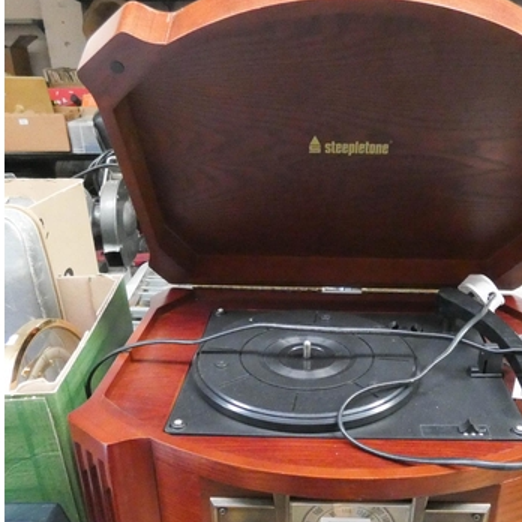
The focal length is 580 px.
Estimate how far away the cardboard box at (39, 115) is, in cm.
207.4
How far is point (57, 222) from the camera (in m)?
1.090
